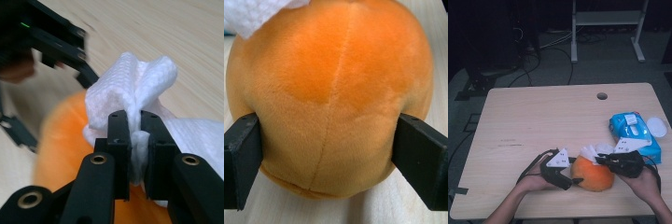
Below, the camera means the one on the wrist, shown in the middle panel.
Say the depth of point x=257, y=37. Answer in millimetres. Roughly is fine.
Answer: 81 mm
Where along the depth axis is the orange plush toy @ x=330, y=93, counting from the camera, in millimetres? Roughly is fine.
Answer: 73 mm
the camera and point x=359, y=199 more than 300 mm apart?
Answer: no
What's the depth to point x=342, y=17, in millimetres? Roughly is fine.
Answer: 79 mm
How far does point x=333, y=21 lie from the point of view of this shot, in millimetres? Roughly is fine.
Answer: 78 mm
Depth to point x=356, y=40, please. Answer in millimetres. Roughly is fine.
Answer: 78 mm
what depth is point x=234, y=68 at
Answer in millimetres. Roughly is fine.
Answer: 89 mm
